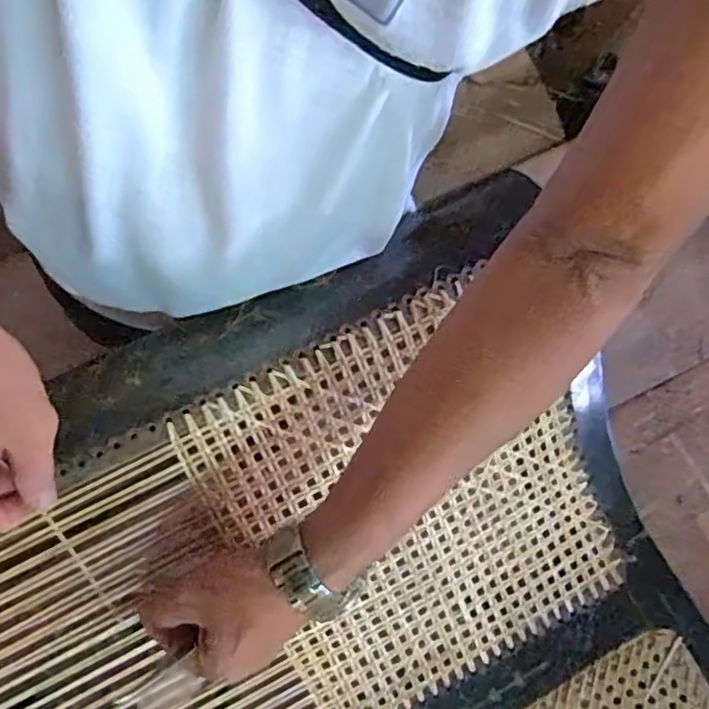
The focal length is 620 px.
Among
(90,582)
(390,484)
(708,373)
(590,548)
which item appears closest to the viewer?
(390,484)

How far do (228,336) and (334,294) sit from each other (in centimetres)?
8.1

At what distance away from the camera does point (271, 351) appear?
1.398 feet

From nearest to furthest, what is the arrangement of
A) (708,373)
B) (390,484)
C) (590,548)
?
(390,484) → (590,548) → (708,373)

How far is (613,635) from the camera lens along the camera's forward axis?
1.702ft

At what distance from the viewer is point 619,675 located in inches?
19.90

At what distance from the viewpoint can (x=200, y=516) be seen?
1.325ft

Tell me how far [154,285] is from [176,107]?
15.7cm

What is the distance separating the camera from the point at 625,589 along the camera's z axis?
1.747 ft

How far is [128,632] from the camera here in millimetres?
394

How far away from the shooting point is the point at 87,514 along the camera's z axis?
14.92 inches

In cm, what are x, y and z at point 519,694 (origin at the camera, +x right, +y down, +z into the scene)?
(13.5, 28.3, 48.8)

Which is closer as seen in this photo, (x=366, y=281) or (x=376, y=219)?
(x=376, y=219)

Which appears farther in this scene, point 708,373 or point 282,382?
point 708,373

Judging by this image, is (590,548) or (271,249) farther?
(590,548)

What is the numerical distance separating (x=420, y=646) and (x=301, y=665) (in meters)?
0.10

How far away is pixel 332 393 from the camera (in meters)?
0.43

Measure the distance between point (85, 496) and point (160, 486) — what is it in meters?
0.05

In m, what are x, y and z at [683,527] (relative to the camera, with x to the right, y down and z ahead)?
(0.719, 0.395, 1.402)

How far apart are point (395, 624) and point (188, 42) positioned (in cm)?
40.9

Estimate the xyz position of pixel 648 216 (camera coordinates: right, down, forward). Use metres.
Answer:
(0.128, -0.057, 0.301)

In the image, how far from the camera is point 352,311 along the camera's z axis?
44.8 cm

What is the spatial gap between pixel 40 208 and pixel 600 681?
54.5 cm
